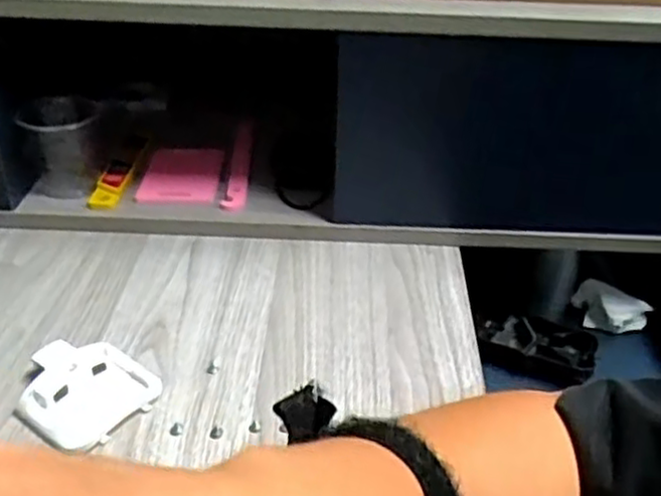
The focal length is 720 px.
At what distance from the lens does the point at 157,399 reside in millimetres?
464

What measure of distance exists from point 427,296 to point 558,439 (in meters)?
0.25

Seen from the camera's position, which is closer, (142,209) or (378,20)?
(378,20)

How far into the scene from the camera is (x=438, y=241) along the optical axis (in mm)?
612

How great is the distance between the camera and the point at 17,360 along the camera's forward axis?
0.49 metres

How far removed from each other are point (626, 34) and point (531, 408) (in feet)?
1.01

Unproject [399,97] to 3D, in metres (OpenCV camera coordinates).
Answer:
(0.054, -0.117, 0.553)

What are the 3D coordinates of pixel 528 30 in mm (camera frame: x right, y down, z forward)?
(142, -156, 505)

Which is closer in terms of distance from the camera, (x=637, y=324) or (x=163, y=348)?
(x=163, y=348)

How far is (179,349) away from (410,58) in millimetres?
267

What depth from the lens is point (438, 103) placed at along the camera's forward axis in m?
0.56

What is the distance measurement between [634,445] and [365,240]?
0.34m

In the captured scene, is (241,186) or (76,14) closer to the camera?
(76,14)

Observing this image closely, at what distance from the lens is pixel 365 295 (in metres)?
0.56

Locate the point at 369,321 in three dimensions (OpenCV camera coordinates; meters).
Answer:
(0.029, 0.054, 0.533)

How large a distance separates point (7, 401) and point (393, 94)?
1.127 ft

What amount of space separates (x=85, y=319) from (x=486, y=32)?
357 millimetres

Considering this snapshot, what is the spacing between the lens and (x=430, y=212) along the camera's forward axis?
62.2cm

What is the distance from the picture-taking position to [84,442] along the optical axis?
43.8cm

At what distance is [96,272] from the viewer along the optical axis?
578 millimetres

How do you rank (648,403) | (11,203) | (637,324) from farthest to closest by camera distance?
(637,324) → (11,203) → (648,403)

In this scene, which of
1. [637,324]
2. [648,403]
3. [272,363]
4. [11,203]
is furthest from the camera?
[637,324]

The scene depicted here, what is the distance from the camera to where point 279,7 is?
1.677 feet
